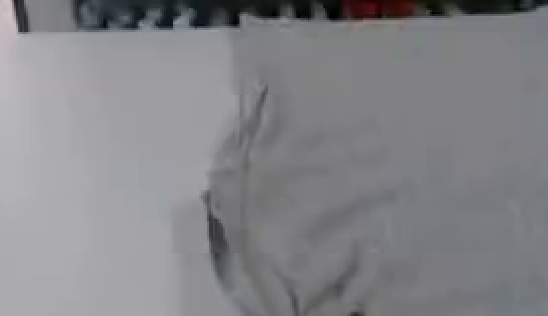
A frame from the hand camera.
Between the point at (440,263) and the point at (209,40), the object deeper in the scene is the point at (209,40).
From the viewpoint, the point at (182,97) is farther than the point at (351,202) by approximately 0.124 m.
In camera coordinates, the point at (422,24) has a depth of 0.574 m.
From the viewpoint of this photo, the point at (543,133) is 0.378 m away.
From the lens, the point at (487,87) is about 0.442 m away.
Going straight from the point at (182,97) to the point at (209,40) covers 0.126 m.
